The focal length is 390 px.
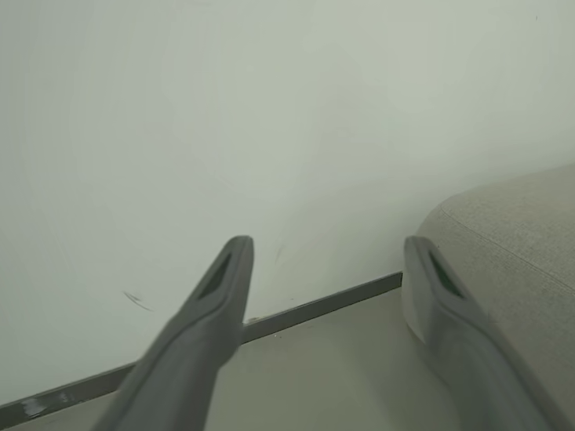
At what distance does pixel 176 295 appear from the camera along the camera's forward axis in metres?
0.73

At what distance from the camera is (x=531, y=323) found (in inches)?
16.77

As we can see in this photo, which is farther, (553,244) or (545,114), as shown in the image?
(545,114)

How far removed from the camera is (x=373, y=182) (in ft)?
2.60

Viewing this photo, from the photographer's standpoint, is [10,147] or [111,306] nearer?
[10,147]

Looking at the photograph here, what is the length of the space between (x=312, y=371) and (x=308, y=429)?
0.376 ft

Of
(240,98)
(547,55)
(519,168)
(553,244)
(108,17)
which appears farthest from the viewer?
(519,168)

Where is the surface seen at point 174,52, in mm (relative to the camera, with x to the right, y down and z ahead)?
(-162, -235, 564)

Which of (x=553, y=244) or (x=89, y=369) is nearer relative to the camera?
(x=553, y=244)

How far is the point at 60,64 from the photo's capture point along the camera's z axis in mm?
526

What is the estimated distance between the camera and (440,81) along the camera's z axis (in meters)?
0.74

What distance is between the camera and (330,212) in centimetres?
78.7

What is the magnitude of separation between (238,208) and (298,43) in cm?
30.1

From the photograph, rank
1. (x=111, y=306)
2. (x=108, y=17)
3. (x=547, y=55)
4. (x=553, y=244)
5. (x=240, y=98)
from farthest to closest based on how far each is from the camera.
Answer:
(x=547, y=55) > (x=111, y=306) > (x=240, y=98) > (x=108, y=17) > (x=553, y=244)

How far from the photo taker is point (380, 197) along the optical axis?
817mm

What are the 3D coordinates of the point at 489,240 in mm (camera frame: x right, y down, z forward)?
(274, 35, 499)

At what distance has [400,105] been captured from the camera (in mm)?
730

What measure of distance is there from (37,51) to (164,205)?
27.2 centimetres

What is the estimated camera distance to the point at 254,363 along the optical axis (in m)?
0.79

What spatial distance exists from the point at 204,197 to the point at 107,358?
0.35 metres

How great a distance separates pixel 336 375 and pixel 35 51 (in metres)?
0.70

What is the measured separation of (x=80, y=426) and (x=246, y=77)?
2.095 feet

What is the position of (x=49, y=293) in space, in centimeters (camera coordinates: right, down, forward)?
(-37.4, 12.3, 65.4)
